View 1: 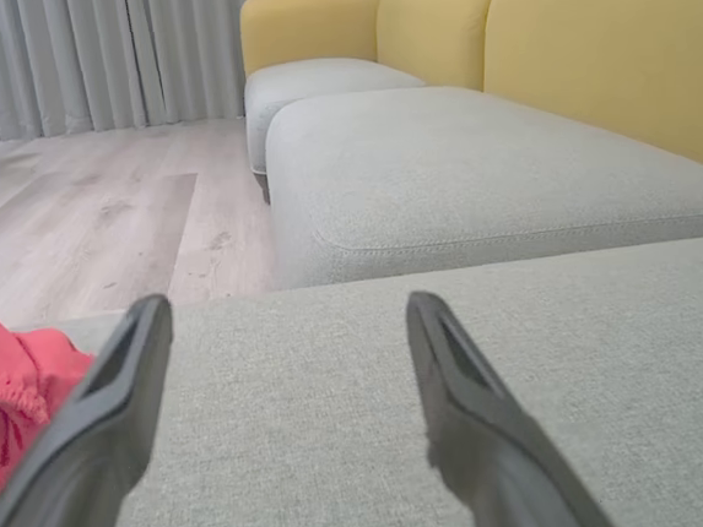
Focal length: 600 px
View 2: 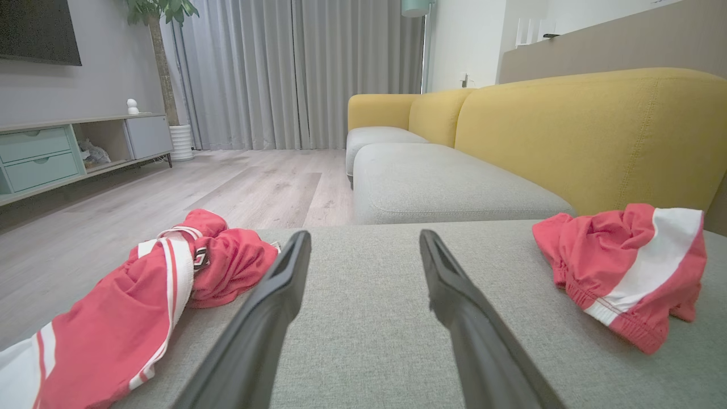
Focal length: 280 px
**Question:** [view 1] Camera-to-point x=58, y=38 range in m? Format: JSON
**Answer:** {"value_m": 3.27}

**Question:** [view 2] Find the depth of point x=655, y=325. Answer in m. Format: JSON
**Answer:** {"value_m": 0.21}

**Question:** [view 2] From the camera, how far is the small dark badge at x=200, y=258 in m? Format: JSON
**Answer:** {"value_m": 0.27}

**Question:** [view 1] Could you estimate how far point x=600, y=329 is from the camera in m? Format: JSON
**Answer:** {"value_m": 0.37}

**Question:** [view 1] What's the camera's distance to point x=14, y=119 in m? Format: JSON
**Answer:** {"value_m": 3.35}

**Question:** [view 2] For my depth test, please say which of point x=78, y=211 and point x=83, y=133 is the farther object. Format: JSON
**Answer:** {"value": "point x=83, y=133"}

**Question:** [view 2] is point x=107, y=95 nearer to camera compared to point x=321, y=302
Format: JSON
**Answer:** {"value": false}

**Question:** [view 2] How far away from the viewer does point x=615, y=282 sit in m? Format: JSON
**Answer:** {"value_m": 0.24}

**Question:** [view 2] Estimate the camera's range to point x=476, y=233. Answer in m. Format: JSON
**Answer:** {"value_m": 0.45}

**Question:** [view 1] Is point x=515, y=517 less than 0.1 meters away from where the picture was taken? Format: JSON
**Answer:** {"value": true}

